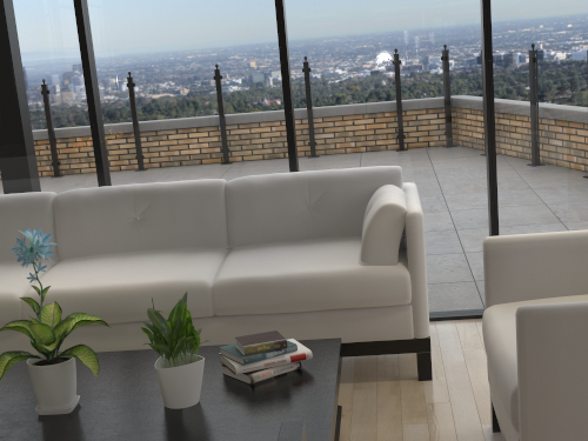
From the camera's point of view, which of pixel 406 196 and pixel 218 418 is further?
pixel 406 196

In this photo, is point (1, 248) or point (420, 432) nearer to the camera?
point (420, 432)

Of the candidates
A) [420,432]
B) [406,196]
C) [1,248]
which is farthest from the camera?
[1,248]

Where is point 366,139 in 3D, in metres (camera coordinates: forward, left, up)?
(5.24, -0.36, 0.40)

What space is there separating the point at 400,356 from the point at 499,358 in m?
1.65

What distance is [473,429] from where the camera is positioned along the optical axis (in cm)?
390

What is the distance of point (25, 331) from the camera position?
3.42 m

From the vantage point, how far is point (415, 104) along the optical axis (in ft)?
17.0

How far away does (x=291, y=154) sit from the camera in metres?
5.23

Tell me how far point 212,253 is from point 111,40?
122cm

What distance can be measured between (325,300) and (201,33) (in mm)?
1606

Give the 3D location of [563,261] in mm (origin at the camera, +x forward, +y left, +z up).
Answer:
(3698, -961, -148)

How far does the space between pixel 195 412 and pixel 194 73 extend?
7.65 ft

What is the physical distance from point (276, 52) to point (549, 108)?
1.37m

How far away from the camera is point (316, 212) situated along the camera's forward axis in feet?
16.3

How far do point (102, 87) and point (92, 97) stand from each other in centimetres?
8

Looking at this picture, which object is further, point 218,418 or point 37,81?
point 37,81

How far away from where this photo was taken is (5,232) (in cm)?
508

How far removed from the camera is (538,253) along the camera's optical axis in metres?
3.70

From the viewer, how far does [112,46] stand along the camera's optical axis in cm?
525

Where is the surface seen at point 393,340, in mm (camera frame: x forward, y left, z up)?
(4446, -428, -518)

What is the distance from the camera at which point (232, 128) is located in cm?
528

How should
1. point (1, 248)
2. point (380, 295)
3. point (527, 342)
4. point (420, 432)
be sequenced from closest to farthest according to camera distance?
point (527, 342) < point (420, 432) < point (380, 295) < point (1, 248)
